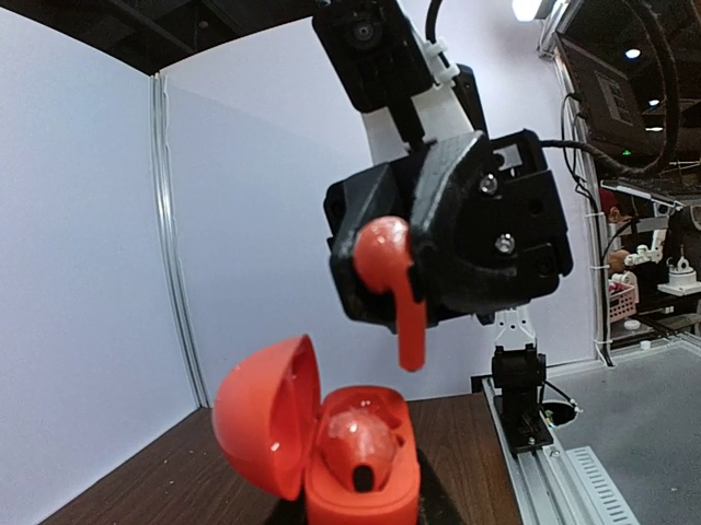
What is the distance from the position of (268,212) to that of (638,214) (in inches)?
34.50

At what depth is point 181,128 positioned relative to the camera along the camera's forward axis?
0.867 meters

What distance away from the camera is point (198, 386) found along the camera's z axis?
2.963 feet

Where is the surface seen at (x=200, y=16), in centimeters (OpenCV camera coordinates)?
(-144.9, -234.0, 257.9)

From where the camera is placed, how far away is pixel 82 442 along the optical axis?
511 mm

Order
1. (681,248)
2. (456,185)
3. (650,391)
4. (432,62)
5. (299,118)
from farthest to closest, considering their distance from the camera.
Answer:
(681,248) → (299,118) → (650,391) → (432,62) → (456,185)

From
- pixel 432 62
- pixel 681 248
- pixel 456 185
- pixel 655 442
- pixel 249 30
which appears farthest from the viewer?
pixel 249 30

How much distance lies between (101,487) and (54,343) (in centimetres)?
27.5

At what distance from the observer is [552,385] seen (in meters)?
0.636

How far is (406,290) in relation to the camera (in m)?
0.071

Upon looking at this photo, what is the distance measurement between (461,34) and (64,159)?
35.86 inches

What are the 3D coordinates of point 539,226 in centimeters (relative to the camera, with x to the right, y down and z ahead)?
(6.8, -1.8, 12.9)

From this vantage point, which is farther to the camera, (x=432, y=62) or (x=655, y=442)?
(x=655, y=442)

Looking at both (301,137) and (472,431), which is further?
(301,137)

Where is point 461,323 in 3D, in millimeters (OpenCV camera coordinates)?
(222, 108, 782)

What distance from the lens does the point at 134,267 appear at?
2.497 ft

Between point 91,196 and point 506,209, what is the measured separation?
829mm

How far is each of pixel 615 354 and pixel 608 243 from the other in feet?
0.857

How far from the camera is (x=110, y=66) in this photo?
680mm

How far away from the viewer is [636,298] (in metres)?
0.985

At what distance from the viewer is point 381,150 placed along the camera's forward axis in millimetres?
156

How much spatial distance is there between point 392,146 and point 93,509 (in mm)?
679
